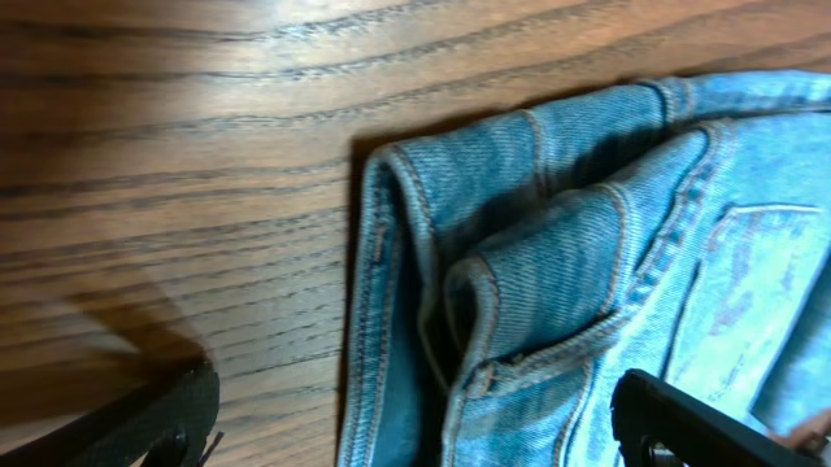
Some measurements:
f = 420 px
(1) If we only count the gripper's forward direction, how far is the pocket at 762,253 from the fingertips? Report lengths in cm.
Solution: 8.6
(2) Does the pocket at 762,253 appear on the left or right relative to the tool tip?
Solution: right
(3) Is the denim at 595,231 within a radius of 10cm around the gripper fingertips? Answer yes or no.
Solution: Yes
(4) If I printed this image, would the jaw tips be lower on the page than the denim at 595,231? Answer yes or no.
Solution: Yes
